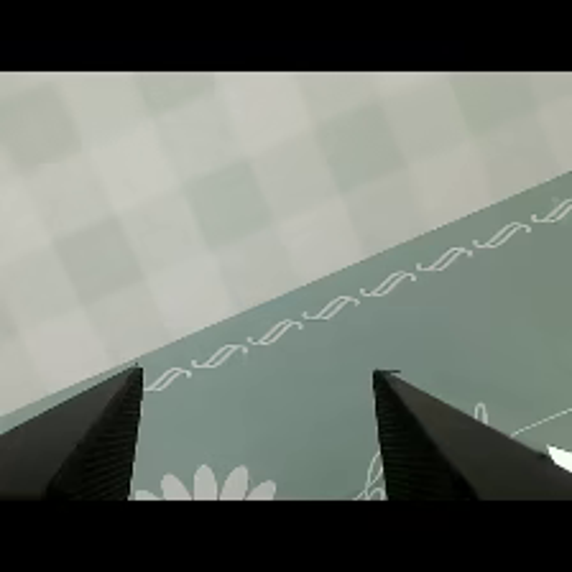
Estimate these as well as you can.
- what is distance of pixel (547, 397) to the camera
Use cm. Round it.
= 36
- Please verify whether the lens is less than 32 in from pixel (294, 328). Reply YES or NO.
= YES.
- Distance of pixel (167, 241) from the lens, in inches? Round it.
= 13
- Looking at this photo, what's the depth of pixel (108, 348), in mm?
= 348
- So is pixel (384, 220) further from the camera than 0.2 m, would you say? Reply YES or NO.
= YES.
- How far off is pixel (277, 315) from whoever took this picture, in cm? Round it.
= 35
